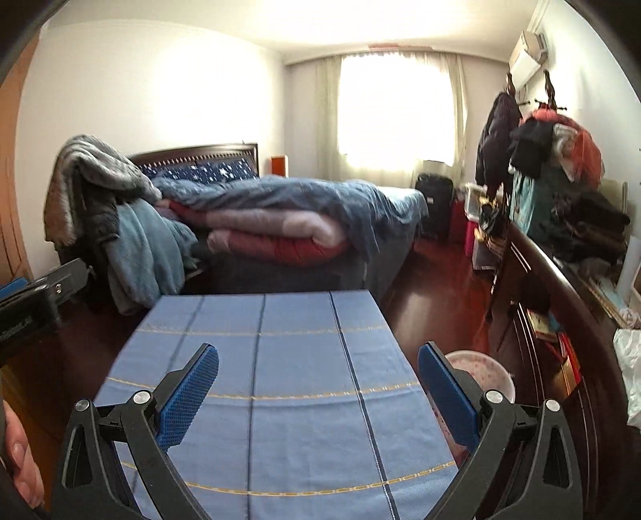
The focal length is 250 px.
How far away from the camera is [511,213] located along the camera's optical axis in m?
1.028

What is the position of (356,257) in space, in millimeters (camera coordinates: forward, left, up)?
(736, -119, 55)

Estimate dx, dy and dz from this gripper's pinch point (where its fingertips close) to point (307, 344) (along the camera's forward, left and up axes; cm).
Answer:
(31.9, 1.9, -9.3)

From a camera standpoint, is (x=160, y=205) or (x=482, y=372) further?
(x=160, y=205)

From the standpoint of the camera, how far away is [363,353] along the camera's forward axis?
0.423 m

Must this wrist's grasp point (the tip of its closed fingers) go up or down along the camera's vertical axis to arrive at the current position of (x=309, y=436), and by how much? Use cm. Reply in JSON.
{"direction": "down", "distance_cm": 17.8}

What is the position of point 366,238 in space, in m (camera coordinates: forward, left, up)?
(0.663, -0.137, 0.101)

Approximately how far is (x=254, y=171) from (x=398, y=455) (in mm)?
3146

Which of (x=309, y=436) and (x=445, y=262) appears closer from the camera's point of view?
(x=309, y=436)

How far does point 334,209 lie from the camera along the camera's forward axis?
64.7 cm

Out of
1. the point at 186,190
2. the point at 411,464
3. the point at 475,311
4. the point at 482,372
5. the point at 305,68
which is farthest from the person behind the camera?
the point at 305,68

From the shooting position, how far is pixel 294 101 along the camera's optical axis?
9.771ft

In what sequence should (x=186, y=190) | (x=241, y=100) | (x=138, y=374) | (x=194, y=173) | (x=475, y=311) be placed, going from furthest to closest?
1. (x=241, y=100)
2. (x=194, y=173)
3. (x=475, y=311)
4. (x=186, y=190)
5. (x=138, y=374)

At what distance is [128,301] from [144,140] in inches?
74.32

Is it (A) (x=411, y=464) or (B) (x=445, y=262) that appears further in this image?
(B) (x=445, y=262)

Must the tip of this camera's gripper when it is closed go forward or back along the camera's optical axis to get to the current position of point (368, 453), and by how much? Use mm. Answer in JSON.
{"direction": "forward", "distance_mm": 119}

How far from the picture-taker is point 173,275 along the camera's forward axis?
0.737m

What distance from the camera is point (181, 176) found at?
179.4 centimetres

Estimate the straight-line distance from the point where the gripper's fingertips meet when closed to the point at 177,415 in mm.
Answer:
82

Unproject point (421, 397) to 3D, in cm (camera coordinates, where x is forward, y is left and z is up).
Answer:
(32.4, -16.2, -19.1)

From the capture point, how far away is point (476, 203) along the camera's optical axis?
75.28 inches

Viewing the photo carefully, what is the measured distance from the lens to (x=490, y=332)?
3.681 feet

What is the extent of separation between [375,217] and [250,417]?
0.639 meters

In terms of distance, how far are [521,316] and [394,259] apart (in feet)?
2.424

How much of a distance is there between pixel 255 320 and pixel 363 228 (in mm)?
368

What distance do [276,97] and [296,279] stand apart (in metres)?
3.394

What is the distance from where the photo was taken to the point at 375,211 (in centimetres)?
73.3
